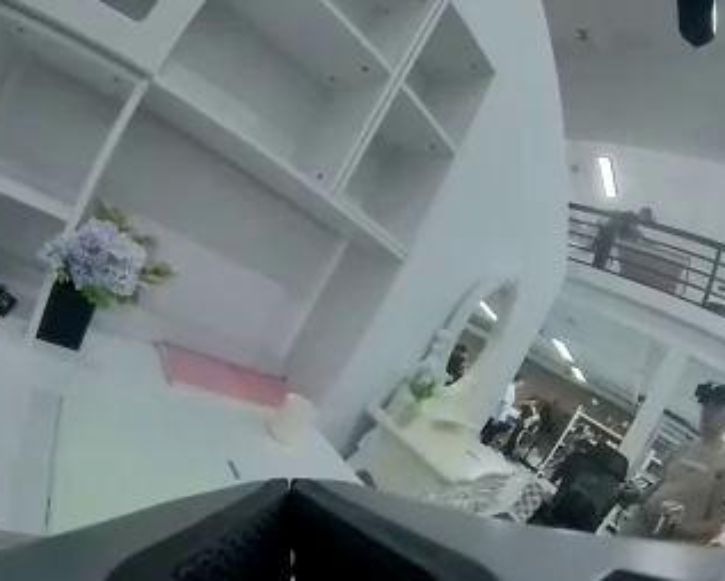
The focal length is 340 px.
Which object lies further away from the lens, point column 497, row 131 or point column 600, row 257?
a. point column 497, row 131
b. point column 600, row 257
b
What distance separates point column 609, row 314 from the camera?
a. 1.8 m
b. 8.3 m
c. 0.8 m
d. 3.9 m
d
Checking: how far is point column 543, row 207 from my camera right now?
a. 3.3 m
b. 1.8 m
b
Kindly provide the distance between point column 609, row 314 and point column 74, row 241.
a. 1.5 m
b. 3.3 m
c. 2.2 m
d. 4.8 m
d
